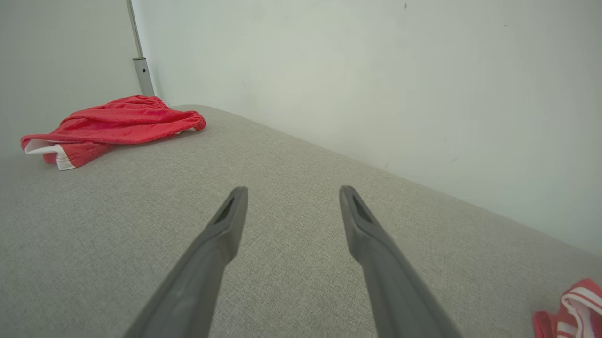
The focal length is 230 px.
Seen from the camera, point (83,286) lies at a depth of 18.0 centimeters.
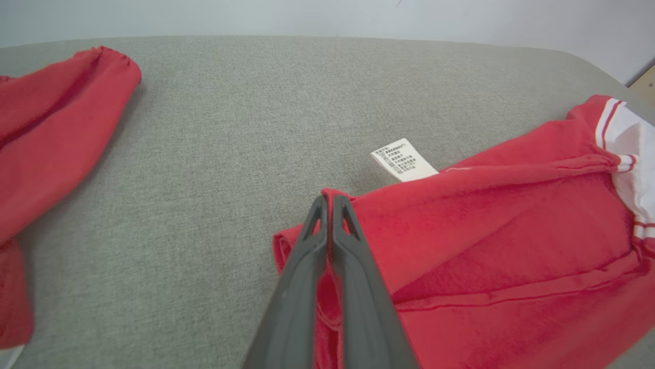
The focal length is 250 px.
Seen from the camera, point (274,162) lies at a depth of 17.1 centimeters.
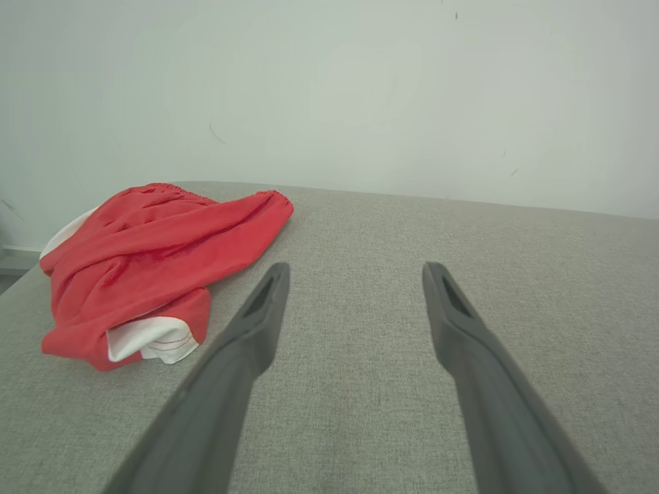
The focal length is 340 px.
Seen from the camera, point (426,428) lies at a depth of 20.4 centimeters.
